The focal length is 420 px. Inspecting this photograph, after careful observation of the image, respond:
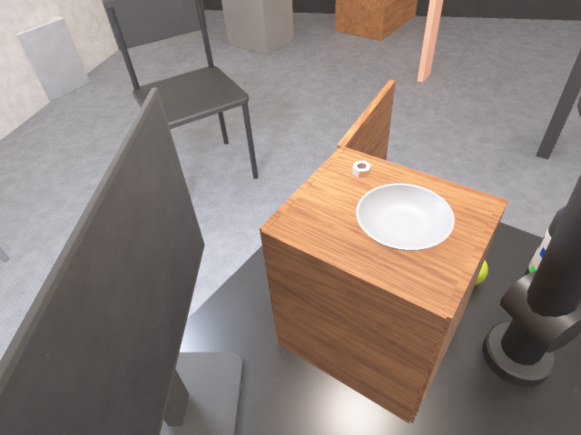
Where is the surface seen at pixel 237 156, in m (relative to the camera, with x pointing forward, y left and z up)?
(2.342, 0.295, 0.340)

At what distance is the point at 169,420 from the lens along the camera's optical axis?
0.699 meters

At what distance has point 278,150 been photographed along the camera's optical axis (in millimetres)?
2355

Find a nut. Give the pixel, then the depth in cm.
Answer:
(361, 169), 68.8 cm

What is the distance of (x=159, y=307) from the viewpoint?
59.6cm

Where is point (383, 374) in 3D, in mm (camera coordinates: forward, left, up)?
(652, -144, -243)

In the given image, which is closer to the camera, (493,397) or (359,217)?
(359,217)

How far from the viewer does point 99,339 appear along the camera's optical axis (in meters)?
0.433

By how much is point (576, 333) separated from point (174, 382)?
25.12 inches

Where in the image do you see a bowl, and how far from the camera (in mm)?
(405, 217), 599 mm

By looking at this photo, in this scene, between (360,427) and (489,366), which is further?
(489,366)

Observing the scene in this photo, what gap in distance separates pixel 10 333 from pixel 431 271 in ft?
5.528

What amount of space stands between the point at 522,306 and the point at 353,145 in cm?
38.7

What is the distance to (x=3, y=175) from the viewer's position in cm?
234.8

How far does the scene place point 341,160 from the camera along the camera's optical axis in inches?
27.91

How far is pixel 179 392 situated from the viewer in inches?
27.61

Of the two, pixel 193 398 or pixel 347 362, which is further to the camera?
pixel 193 398

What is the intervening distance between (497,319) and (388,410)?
0.296m

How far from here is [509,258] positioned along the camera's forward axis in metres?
0.940
